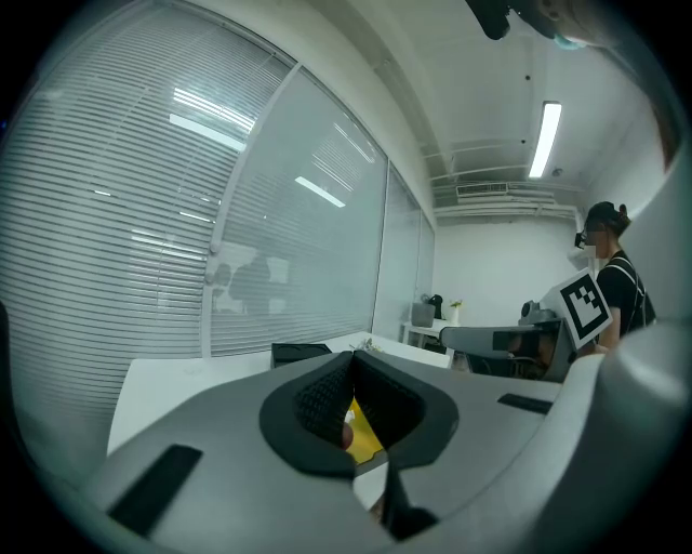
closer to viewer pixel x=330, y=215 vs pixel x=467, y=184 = pixel x=330, y=215
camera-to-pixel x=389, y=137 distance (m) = 1.3
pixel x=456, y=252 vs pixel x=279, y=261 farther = pixel x=456, y=252
